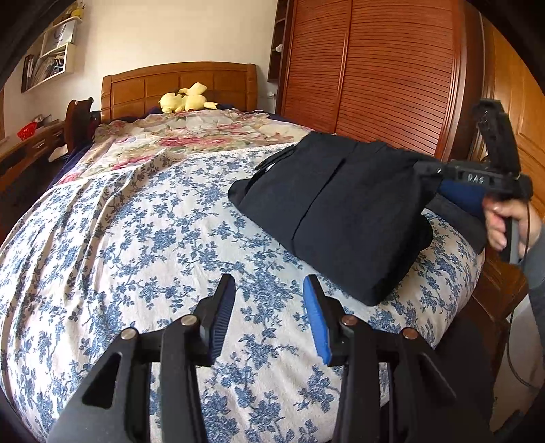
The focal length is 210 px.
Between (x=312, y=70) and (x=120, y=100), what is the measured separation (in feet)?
5.130

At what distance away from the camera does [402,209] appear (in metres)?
0.220

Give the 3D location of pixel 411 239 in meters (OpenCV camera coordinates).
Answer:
(0.186, 0.017, 0.232)

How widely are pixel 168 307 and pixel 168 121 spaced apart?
4.705ft

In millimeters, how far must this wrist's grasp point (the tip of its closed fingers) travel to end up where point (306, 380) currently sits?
134

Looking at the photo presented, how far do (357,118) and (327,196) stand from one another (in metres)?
0.995

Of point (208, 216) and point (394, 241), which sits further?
point (208, 216)

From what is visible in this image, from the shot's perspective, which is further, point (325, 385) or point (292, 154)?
point (292, 154)

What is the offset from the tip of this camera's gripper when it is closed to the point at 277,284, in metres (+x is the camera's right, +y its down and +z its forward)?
(0.009, 0.045, 0.153)

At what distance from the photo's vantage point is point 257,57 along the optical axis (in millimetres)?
1590

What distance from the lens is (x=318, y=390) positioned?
16.2 cm

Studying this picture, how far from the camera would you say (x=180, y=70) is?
1.322 meters

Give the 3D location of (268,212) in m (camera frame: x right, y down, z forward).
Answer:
(-0.004, -0.023, 0.327)

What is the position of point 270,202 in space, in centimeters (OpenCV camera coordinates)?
(0.0, -3.8, 32.5)

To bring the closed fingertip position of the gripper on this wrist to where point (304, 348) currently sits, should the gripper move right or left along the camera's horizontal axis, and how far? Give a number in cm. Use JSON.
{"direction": "right", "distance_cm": 3.7}

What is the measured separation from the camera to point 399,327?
0.705 ft

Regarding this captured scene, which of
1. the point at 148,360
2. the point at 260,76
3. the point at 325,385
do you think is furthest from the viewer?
the point at 260,76

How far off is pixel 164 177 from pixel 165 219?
0.233 metres

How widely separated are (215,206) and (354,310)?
34.6cm

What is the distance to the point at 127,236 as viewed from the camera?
333mm

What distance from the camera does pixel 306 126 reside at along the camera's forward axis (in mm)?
1414

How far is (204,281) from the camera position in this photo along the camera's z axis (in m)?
0.280

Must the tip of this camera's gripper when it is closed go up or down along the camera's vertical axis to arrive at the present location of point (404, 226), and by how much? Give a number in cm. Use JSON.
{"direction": "up", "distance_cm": 3.5}

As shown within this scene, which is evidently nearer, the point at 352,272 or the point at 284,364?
the point at 284,364

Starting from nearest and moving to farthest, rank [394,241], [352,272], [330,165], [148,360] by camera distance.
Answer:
1. [148,360]
2. [394,241]
3. [352,272]
4. [330,165]

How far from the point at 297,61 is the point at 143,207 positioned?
1613 mm

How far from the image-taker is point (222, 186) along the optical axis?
0.531 metres
